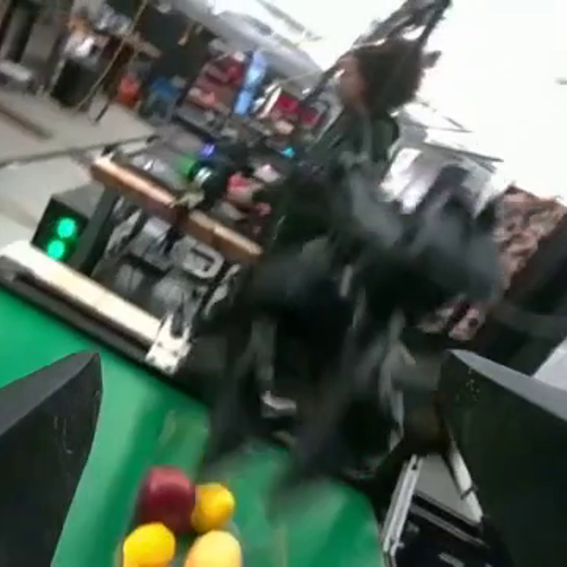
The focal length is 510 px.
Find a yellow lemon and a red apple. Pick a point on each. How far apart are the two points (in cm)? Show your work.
Yellow lemon: at (148, 534), depth: about 50.2 cm
Red apple: at (166, 503), depth: about 53.8 cm
Difference in the image plane: about 2.1 cm
Depth difference = 53.8 - 50.2 = 3.6 cm
Distance = sqrt(difference in the image plane^2 + depth difference^2) = sqrt(2.1^2 + 3.6^2) = 4.2 cm
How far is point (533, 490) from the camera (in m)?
0.079
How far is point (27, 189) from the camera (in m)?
3.573
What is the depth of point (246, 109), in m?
3.461
